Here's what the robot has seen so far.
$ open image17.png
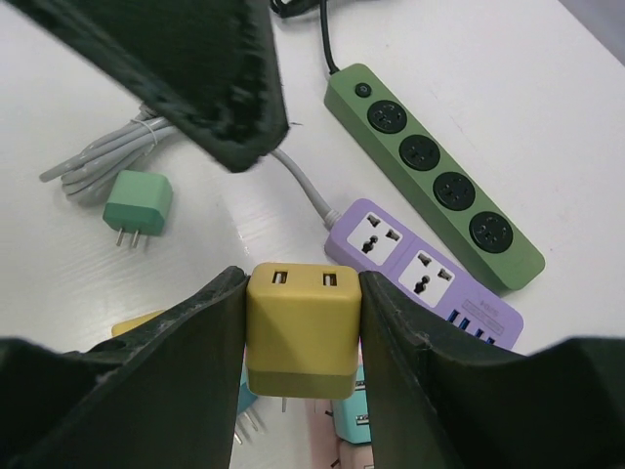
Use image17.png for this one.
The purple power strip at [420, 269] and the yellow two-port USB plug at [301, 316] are 18.9 centimeters apart.
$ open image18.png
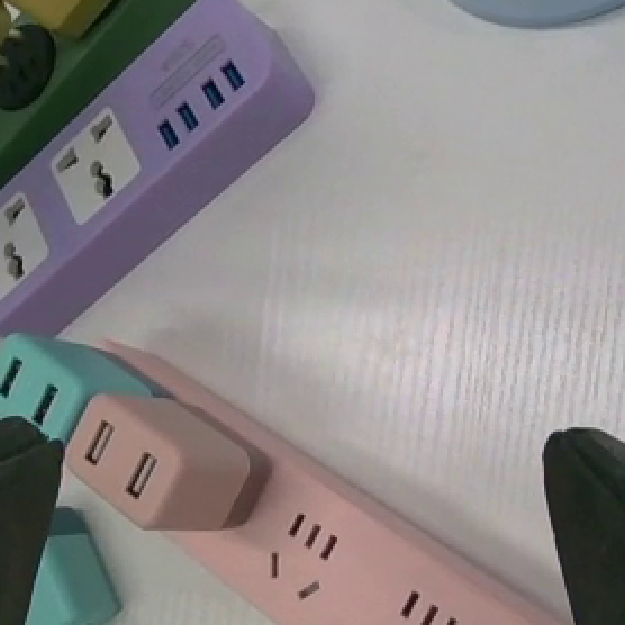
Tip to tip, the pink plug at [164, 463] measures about 5.8 centimeters.
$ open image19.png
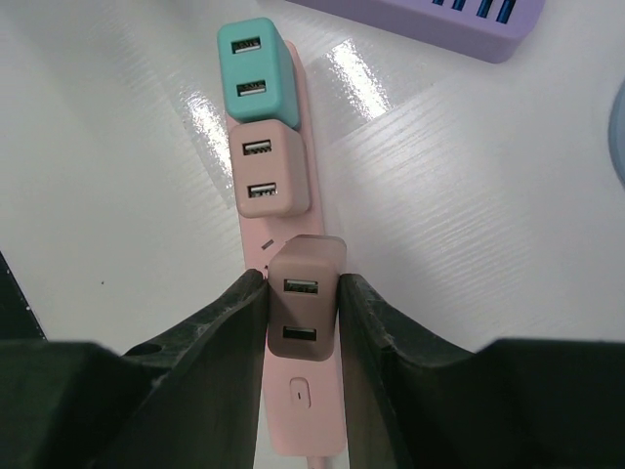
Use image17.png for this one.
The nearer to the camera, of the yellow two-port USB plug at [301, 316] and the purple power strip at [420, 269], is the yellow two-port USB plug.
